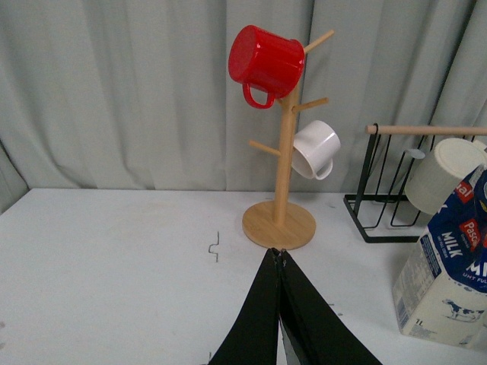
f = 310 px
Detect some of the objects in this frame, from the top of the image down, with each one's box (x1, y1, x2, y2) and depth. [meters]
- red mug: [228, 25, 305, 109]; 0.332 m
- wooden mug tree: [242, 30, 334, 249]; 0.507 m
- white mug: [291, 120, 341, 180]; 0.447 m
- black wire dish rack: [344, 124, 487, 243]; 0.570 m
- white mug: [405, 138, 487, 215]; 0.411 m
- milk carton: [393, 166, 487, 348]; 0.297 m

